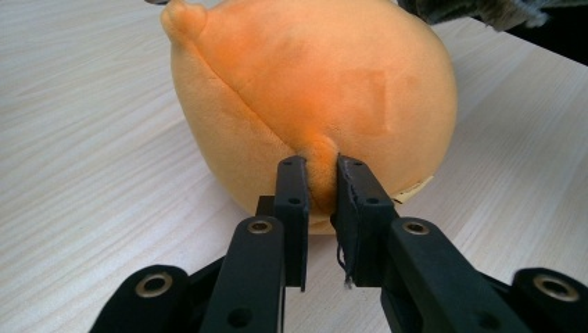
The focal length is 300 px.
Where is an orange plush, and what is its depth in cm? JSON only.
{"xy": [312, 79], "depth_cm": 10.1}
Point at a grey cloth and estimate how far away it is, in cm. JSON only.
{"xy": [502, 14], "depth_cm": 16.7}
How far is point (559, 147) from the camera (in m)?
0.23
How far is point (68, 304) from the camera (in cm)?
14.1
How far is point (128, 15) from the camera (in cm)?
30.5
